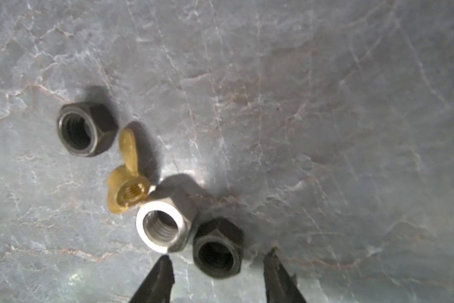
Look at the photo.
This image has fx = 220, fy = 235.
[request] If the brass wing nut seen at (128, 187) were pushed directly toward the centre of the photo, which way would it move in the image, left or right?
[reply] right
[request] For a person standing opposite the camera and facing it, which side of the brass wing nut seen at (128, 187) is the black hex nut seen at (217, 248) on from their point of view, right or left?
[reply] left
